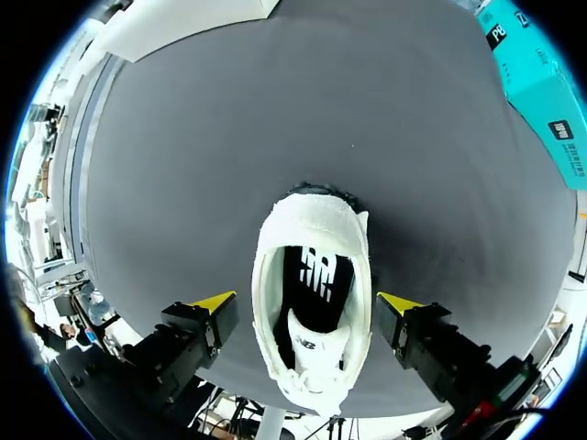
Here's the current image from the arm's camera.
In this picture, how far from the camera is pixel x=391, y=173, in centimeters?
17.6 cm

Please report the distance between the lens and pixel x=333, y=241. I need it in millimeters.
105 mm

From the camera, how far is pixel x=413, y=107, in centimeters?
15.9 cm

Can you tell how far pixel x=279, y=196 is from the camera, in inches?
7.6 in

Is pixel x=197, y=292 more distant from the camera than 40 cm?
Nope

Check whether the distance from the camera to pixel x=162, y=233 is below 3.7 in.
Nope

